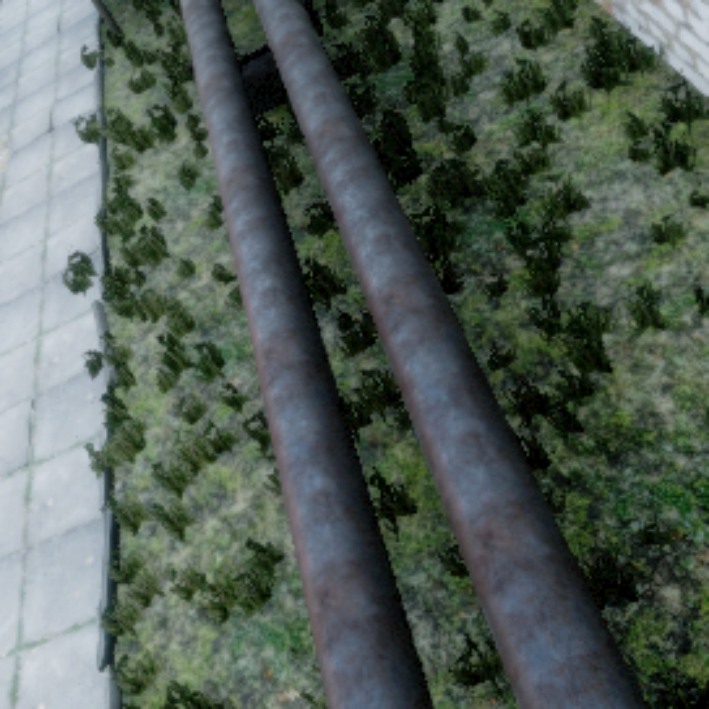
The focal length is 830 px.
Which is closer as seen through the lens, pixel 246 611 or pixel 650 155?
pixel 246 611

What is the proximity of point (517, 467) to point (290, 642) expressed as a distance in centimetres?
240

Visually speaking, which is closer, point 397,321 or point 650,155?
point 397,321

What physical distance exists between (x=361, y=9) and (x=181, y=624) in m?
8.63

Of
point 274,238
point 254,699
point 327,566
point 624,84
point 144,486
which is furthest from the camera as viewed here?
point 624,84

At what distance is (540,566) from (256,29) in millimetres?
10059

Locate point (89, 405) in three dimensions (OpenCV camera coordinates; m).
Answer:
(-2.95, 0.57, 9.02)

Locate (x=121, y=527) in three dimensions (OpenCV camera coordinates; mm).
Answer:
(-2136, 1554, 7529)

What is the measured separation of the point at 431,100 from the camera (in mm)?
9445

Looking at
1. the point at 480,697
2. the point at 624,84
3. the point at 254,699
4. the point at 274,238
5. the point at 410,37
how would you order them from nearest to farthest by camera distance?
the point at 480,697 < the point at 254,699 < the point at 274,238 < the point at 624,84 < the point at 410,37

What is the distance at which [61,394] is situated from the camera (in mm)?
9300

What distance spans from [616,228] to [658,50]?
2.28m

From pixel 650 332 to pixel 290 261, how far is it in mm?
2866

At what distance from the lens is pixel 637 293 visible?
6883 mm

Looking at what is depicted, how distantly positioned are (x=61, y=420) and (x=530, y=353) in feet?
16.4

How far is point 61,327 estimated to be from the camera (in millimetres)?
10050

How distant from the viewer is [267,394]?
6506 millimetres

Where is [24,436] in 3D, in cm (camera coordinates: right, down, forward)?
(-373, 94, 908)

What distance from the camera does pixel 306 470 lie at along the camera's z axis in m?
5.90

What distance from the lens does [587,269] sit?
7689 mm

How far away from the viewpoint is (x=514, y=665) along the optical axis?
4883 mm

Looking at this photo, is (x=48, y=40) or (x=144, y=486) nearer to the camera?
(x=144, y=486)

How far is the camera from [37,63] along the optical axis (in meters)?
15.5
